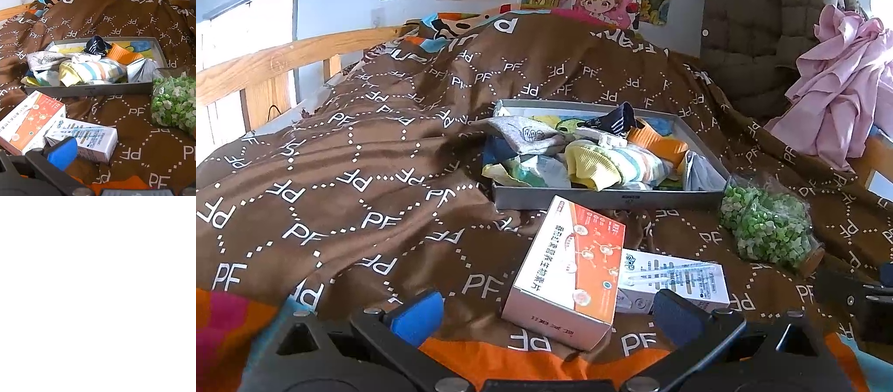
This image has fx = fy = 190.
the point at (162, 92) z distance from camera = 0.328m
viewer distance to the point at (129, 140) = 0.314m
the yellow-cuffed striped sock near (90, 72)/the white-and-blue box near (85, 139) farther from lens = the yellow-cuffed striped sock
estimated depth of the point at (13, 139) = 0.281m
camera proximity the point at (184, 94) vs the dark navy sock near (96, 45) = the point at (184, 94)
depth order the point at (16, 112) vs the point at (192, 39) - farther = the point at (192, 39)
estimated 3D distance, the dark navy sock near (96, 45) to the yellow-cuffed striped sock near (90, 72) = 0.091m
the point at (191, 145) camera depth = 0.264m
